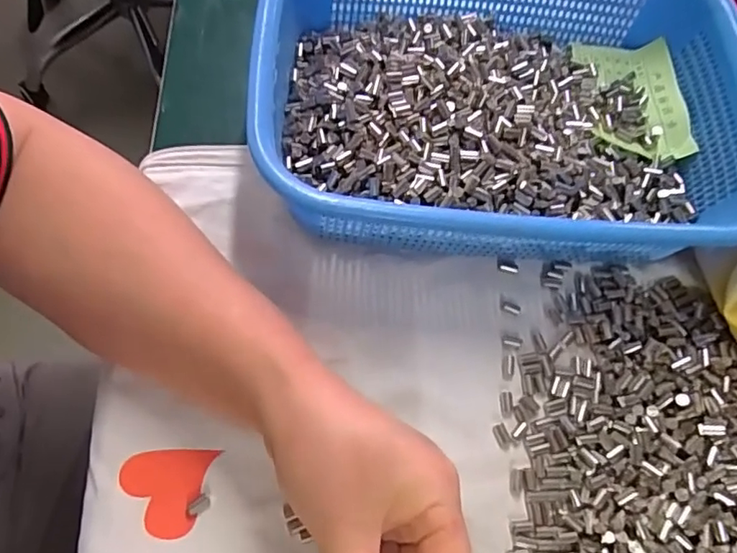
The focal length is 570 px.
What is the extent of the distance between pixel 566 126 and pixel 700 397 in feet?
0.562

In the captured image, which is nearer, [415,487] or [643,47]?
[415,487]

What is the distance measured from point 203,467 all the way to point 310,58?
261mm

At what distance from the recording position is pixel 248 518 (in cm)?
27.4

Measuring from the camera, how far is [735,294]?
0.315 metres

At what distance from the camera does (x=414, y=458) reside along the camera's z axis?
0.743 ft

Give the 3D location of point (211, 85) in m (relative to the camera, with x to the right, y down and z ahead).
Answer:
(-0.108, -0.130, 0.384)

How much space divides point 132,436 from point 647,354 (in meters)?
0.281

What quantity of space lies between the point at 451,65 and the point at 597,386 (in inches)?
8.19

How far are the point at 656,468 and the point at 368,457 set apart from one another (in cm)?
16.7

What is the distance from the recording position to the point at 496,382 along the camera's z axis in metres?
0.319

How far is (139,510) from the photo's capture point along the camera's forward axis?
10.53 inches

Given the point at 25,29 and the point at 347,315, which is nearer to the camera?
the point at 347,315

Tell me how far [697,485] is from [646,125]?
21.9cm

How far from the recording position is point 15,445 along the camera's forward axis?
0.400 meters

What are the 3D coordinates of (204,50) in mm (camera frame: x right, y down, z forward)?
(-114, -157, 392)

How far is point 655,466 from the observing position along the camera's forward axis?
29.9 cm

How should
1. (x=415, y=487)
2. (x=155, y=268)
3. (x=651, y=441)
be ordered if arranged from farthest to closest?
(x=651, y=441) > (x=155, y=268) > (x=415, y=487)

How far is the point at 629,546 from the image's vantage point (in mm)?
281

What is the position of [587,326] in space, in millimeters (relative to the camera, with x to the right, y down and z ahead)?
(127, 29, 338)

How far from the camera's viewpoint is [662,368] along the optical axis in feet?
1.050

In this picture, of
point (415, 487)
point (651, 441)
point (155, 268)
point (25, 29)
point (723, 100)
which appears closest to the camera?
point (415, 487)

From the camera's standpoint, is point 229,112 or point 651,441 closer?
point 651,441
